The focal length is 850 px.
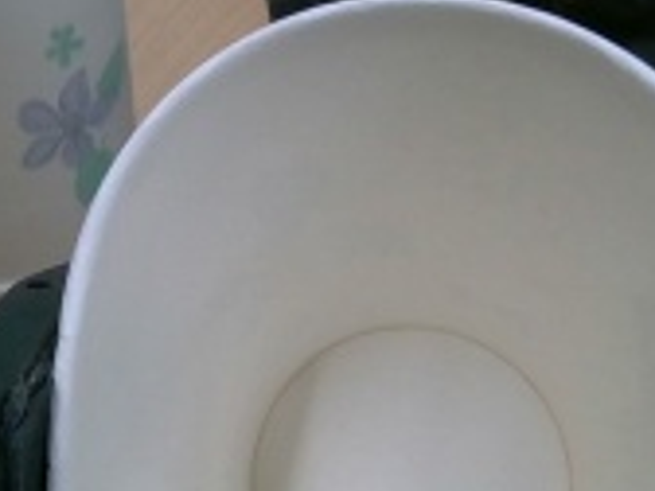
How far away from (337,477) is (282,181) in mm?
52

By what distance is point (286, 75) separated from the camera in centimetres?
8.2

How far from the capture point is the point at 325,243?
10.0 cm

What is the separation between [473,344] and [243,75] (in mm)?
59

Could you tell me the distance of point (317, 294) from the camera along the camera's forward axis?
109mm

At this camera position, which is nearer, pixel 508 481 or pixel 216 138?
pixel 216 138

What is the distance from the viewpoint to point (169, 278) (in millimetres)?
85

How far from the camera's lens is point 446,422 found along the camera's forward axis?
0.121 metres

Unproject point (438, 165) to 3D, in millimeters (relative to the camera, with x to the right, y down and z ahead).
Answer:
(12, -8, 93)

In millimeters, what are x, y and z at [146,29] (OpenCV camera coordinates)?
(-92, -109, 434)

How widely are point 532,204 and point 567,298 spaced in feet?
0.041

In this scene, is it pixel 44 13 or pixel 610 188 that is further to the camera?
pixel 44 13

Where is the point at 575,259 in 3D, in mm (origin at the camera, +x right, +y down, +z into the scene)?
(27, 2, 93)

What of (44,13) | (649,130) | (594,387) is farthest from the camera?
(44,13)

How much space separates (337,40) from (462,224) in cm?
2.8

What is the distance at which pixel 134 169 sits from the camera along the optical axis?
0.076m

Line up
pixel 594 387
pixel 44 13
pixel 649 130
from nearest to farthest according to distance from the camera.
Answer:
pixel 649 130, pixel 594 387, pixel 44 13

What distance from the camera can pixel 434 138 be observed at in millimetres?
90

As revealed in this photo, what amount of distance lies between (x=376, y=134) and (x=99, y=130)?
0.355 ft

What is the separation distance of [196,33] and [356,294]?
0.352 meters

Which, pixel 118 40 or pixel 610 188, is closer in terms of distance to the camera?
pixel 610 188

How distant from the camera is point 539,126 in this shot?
0.085 metres

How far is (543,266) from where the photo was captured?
0.317ft
